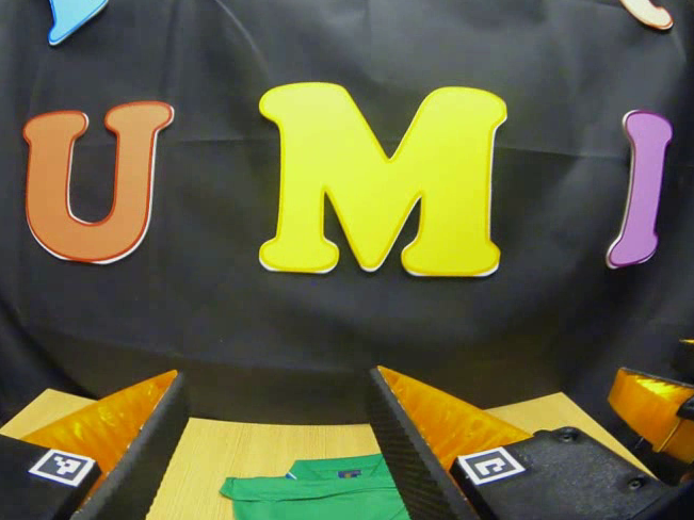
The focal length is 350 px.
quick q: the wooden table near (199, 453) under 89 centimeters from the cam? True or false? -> True
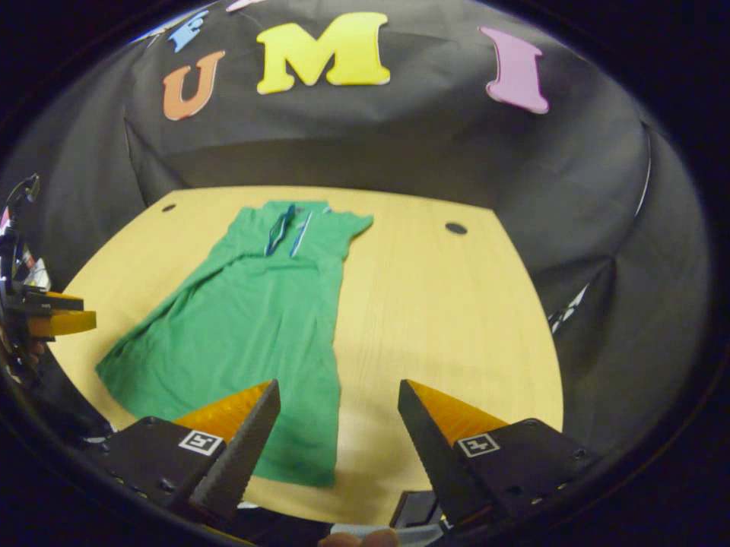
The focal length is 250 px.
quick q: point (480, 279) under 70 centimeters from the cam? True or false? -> True
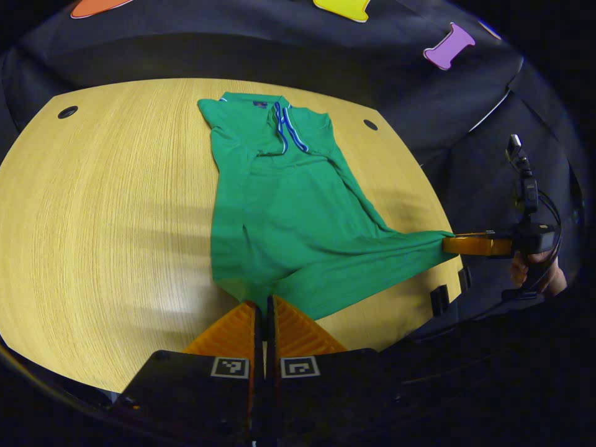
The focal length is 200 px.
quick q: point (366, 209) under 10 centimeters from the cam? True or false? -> False
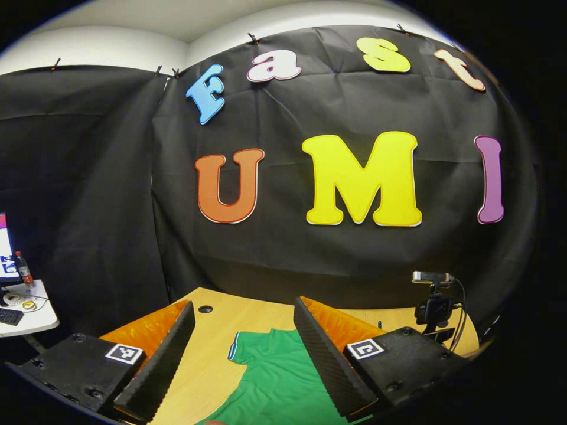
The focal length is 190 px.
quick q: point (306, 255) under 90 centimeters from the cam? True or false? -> True
